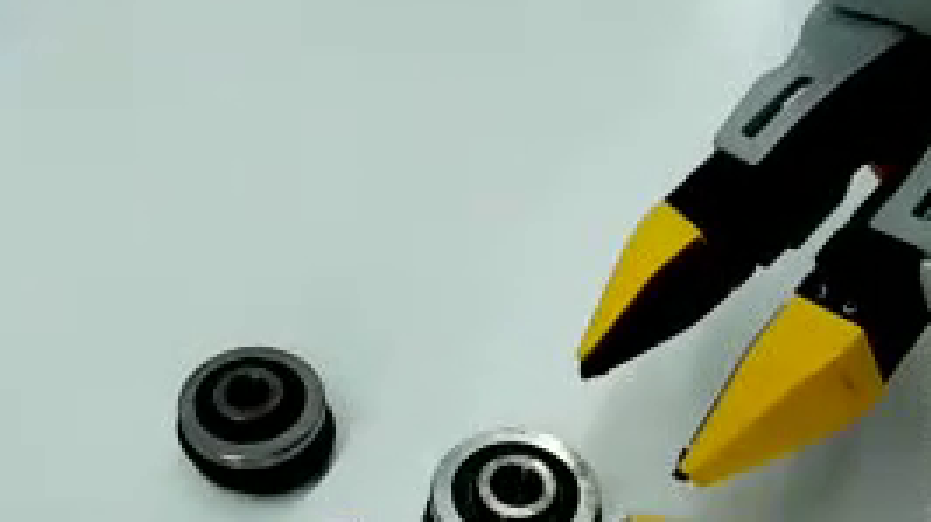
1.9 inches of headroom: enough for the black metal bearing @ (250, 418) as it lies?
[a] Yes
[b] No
[a]
